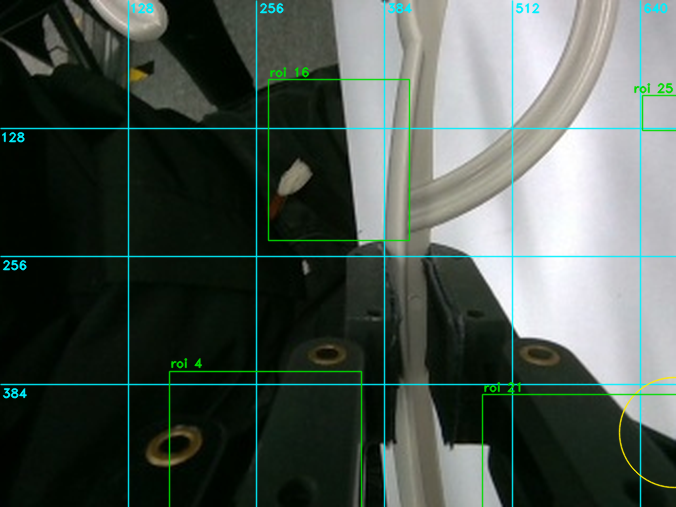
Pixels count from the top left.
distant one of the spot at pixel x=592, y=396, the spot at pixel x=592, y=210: the spot at pixel x=592, y=210
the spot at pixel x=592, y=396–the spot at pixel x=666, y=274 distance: 15.5 cm
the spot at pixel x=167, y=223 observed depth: 30.5 cm
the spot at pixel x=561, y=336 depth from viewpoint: 18.7 cm
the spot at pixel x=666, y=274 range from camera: 17.7 cm
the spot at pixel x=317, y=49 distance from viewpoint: 131.9 cm
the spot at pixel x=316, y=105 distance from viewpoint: 46.9 cm
